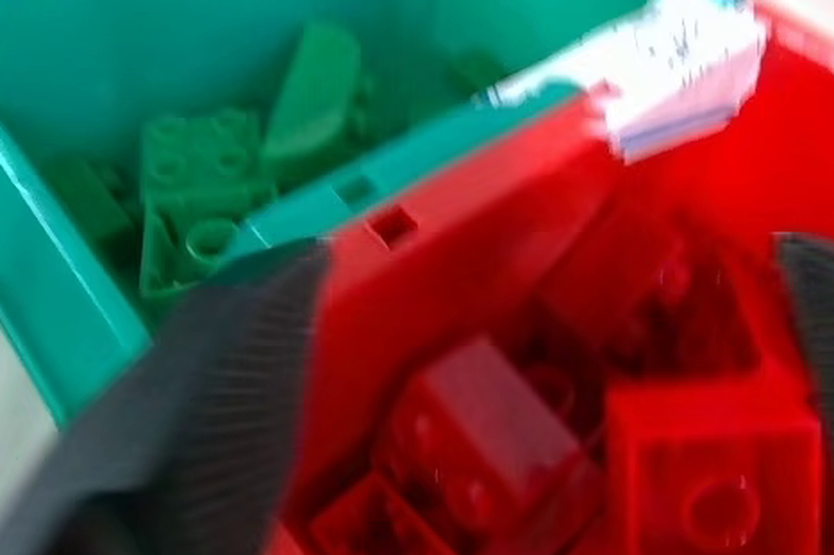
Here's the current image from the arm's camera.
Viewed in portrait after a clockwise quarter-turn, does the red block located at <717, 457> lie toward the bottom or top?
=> bottom
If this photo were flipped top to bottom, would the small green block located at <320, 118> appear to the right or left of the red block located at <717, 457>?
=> left
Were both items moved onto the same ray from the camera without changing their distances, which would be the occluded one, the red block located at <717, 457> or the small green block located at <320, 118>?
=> the small green block
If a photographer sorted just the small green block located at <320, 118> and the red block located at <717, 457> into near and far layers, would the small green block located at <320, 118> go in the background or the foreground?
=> the background
